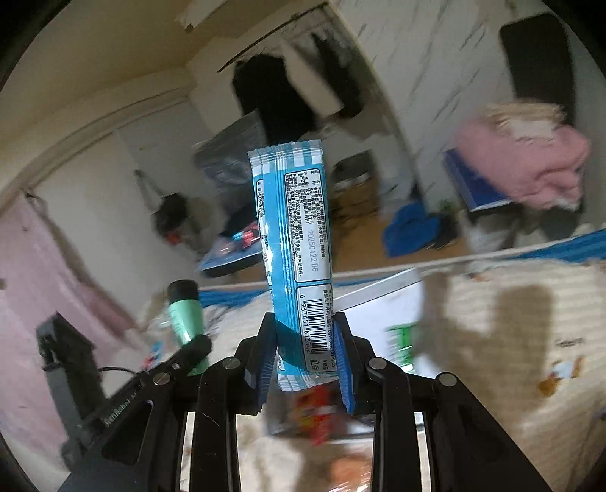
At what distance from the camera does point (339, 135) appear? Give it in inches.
Around 59.8 inches.
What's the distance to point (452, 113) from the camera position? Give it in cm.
Around 75.2 centimetres.
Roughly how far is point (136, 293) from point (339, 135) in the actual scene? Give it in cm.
Around 177.6 centimetres.
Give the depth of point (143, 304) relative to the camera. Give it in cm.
Around 124.7 centimetres.
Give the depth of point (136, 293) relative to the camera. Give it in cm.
Around 121.2 centimetres.
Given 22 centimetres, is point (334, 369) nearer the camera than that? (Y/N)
Y.
